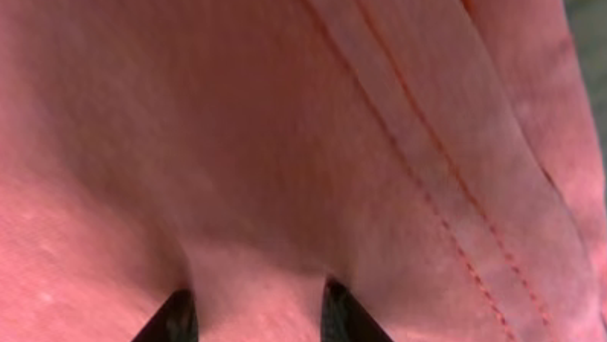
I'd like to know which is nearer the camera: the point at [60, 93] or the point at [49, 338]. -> point at [60, 93]
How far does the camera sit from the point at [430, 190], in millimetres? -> 85
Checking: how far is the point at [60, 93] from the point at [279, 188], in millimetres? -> 39
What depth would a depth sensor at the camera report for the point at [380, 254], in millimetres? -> 91
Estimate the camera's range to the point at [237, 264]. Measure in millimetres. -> 91
